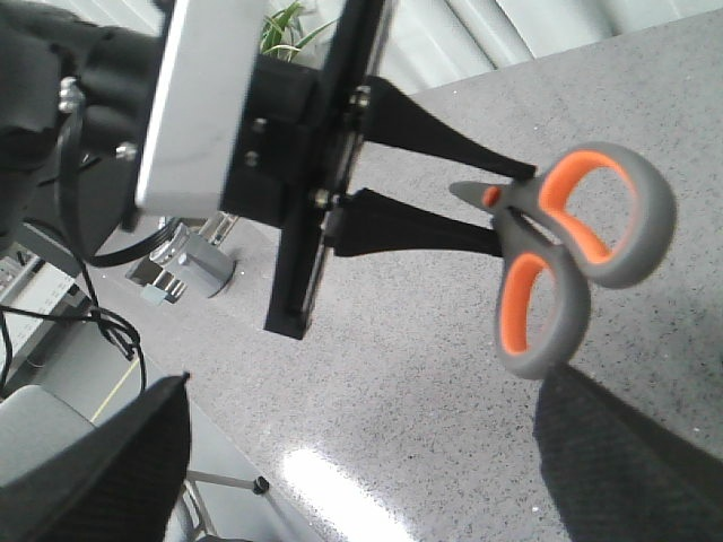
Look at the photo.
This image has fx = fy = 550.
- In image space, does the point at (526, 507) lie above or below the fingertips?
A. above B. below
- B
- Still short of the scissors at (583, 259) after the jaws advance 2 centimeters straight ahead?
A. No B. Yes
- B
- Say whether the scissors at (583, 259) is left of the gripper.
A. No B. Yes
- A
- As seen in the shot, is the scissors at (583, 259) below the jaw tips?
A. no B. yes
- A
